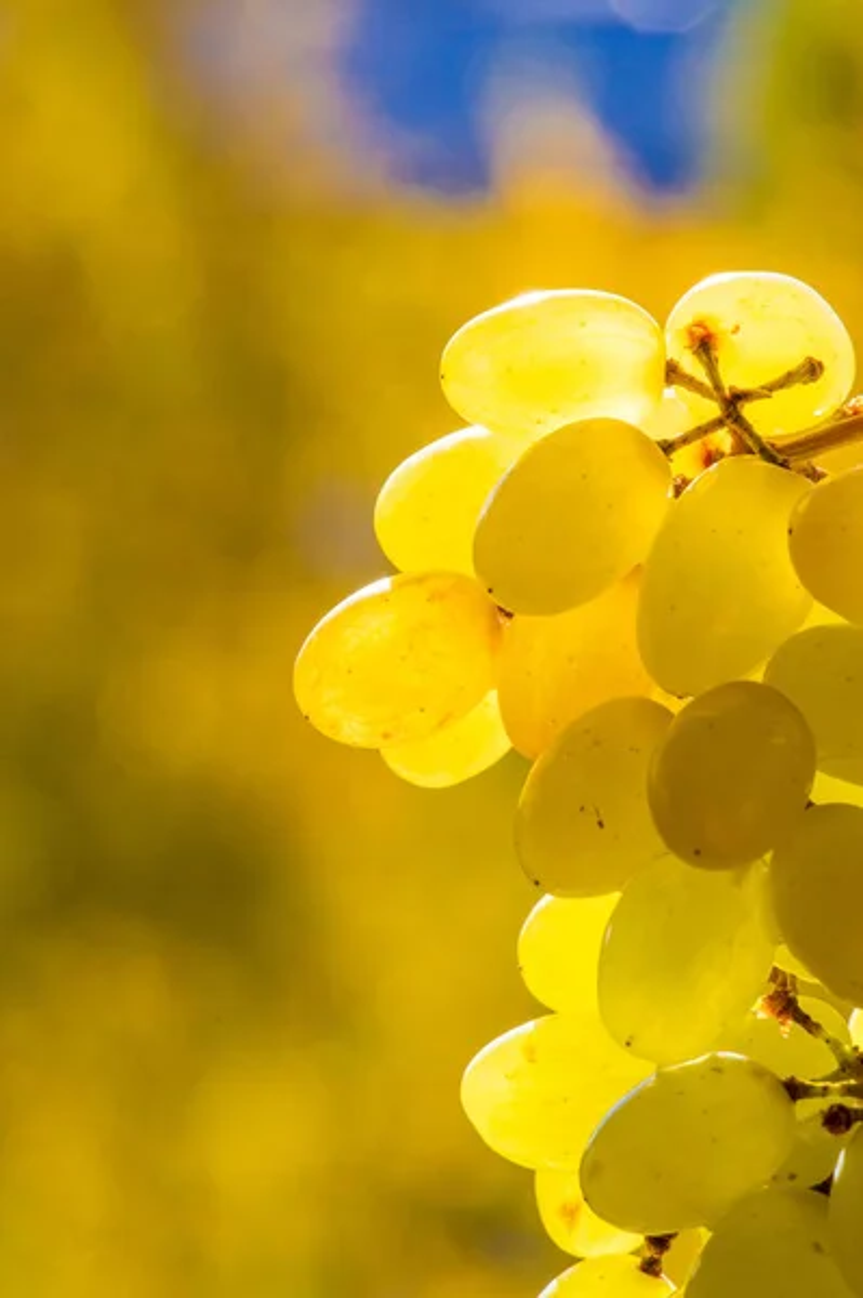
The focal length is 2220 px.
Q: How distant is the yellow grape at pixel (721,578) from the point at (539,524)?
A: 1.8 cm
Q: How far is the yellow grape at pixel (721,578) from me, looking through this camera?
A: 19.6 cm
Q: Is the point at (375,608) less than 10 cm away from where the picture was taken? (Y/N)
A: N
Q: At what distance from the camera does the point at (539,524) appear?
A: 20.3 cm
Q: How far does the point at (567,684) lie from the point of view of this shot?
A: 20.9 cm
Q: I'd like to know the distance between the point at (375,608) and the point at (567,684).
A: 2.2 cm
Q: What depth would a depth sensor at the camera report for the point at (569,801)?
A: 20.0 cm
